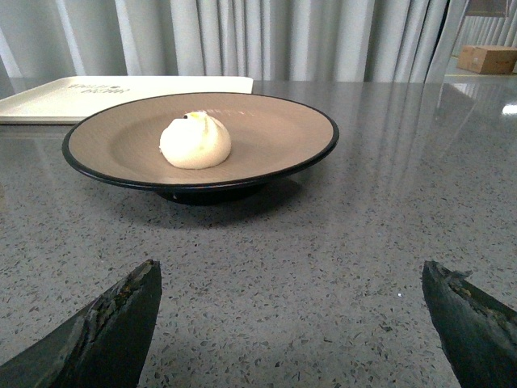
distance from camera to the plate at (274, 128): 0.324 m
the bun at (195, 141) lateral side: Left
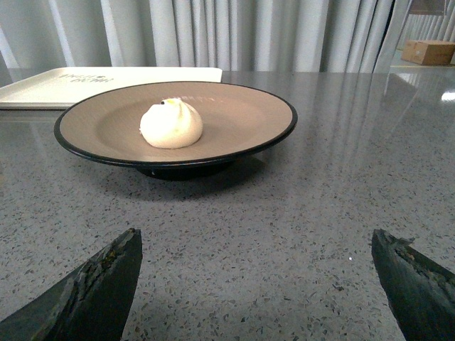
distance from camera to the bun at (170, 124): 0.245 m
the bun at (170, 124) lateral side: Left
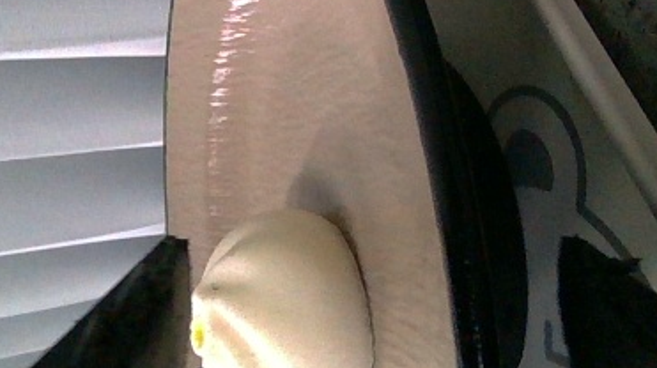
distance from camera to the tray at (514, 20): 0.142 m
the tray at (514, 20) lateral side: Right
